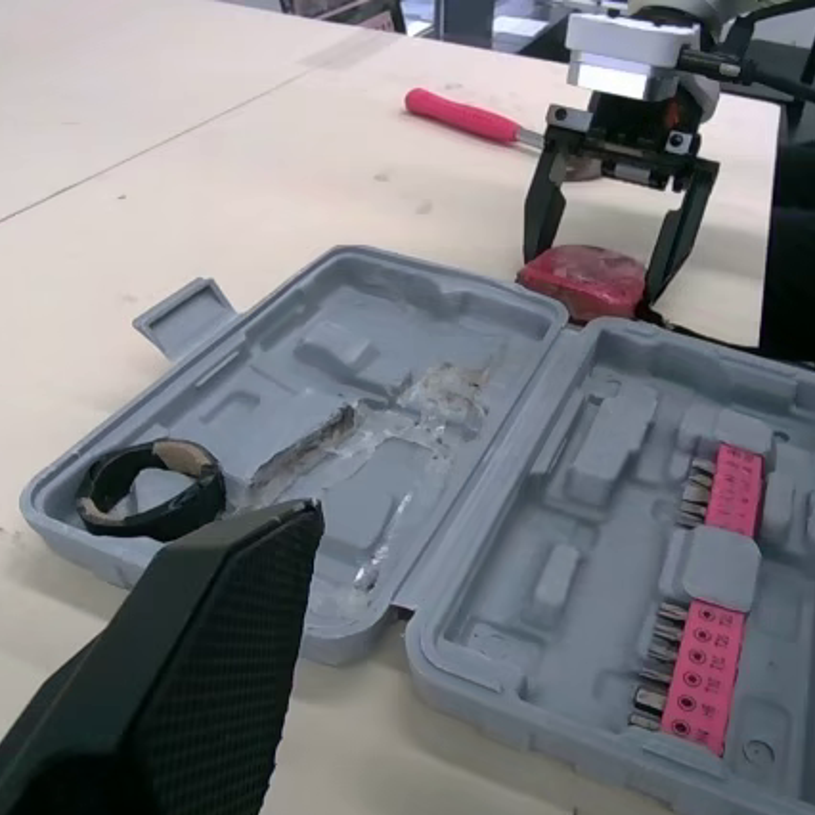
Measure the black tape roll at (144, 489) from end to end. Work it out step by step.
Real size ~ 4.4 cm
Edge pixels: (79, 489), (224, 489)
Size in the image = 224 - 79 = 145 px
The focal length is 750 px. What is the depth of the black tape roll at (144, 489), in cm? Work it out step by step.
Distance = focal length * real size / size in the image = 750 * 4.4 / 145 = 22.8 cm
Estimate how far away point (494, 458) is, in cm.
26.9
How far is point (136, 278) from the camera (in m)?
0.365
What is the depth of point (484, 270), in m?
0.403
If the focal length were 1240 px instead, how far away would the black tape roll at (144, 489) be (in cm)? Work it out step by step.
Distance = focal length * real size / size in the image = 1240 * 4.4 / 145 = 37.6 cm
